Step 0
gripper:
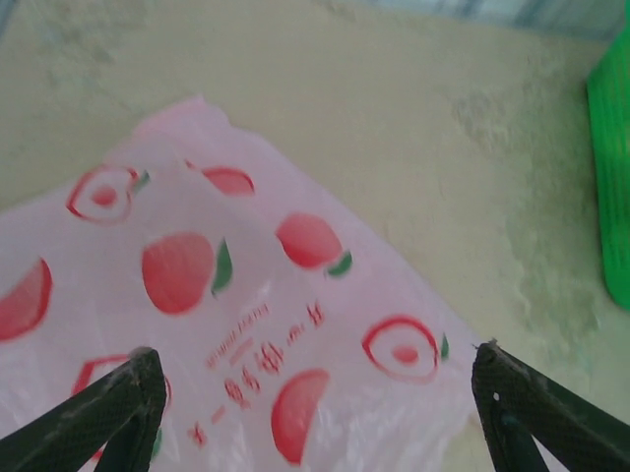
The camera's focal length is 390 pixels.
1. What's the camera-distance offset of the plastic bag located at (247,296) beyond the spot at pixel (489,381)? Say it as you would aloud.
twenty-one centimetres
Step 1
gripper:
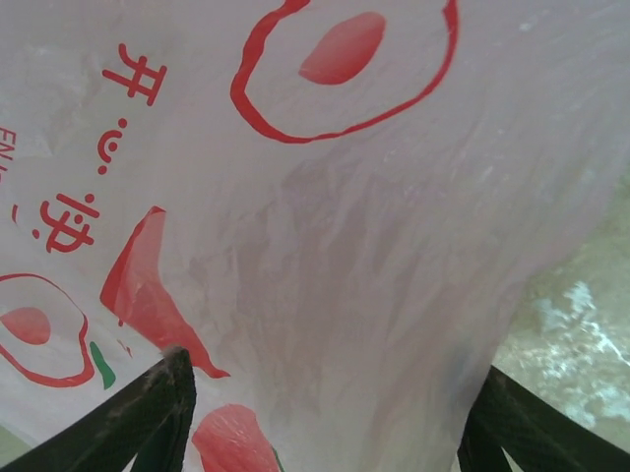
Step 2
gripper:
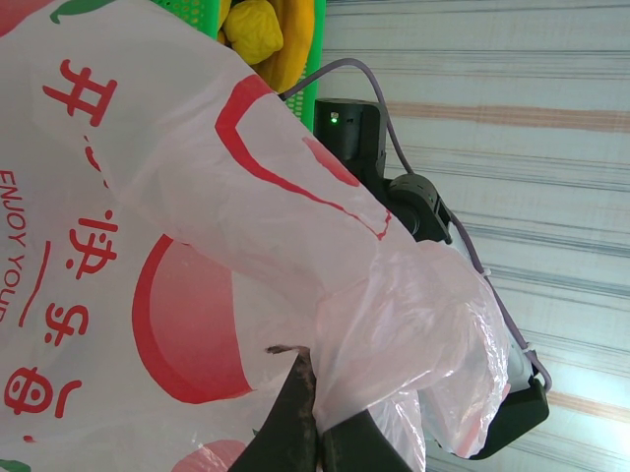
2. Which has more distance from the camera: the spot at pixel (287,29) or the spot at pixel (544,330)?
the spot at pixel (544,330)
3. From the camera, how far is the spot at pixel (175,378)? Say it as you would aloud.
twelve centimetres
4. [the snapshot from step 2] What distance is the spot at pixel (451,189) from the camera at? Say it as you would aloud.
seventy-seven centimetres
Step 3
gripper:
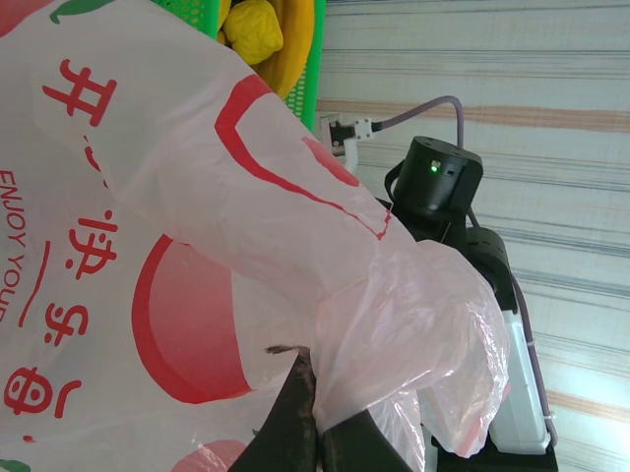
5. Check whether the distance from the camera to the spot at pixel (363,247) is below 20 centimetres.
yep
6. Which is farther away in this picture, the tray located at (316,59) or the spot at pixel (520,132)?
the spot at pixel (520,132)
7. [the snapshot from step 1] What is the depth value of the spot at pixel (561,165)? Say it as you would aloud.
eleven centimetres
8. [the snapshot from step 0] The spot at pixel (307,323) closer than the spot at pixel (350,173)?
yep
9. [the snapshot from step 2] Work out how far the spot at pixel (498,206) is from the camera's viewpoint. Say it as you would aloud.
seventy-four centimetres
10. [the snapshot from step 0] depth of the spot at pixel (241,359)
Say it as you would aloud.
twenty-eight centimetres
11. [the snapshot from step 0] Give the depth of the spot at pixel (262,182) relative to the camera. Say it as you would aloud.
thirty-four centimetres
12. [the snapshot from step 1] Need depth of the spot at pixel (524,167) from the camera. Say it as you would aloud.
eleven centimetres
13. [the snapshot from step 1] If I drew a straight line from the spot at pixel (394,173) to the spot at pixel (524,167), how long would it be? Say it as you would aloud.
four centimetres
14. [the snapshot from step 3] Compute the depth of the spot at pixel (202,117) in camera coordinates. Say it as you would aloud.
twelve centimetres
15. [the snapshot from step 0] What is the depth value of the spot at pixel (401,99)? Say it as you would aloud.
forty centimetres
